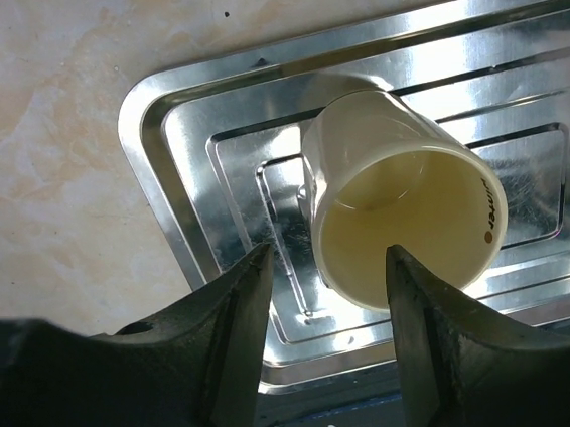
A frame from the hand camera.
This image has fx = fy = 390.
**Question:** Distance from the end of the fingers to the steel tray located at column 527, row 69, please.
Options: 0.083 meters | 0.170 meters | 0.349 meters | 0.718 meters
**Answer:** 0.170 meters

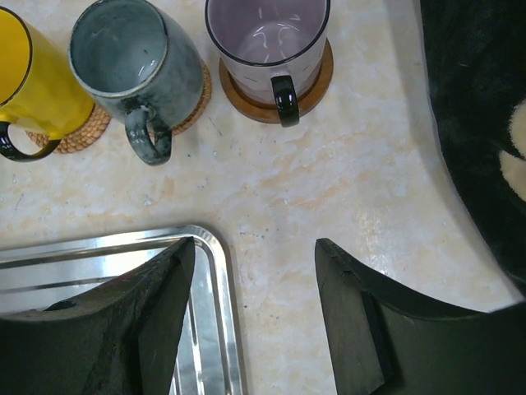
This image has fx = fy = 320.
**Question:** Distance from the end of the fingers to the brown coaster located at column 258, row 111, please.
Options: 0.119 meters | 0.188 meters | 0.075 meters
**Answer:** 0.188 meters

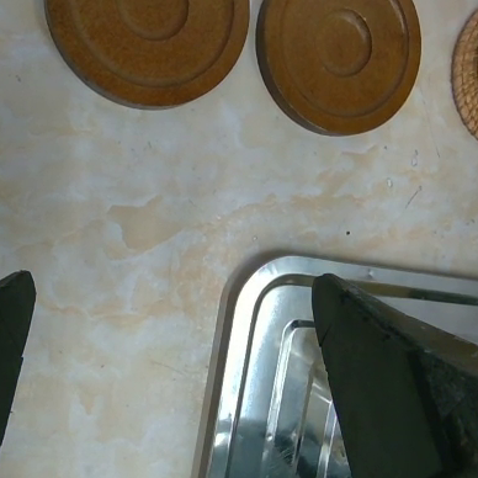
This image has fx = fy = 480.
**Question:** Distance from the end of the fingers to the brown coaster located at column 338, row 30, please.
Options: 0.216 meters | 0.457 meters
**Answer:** 0.216 meters

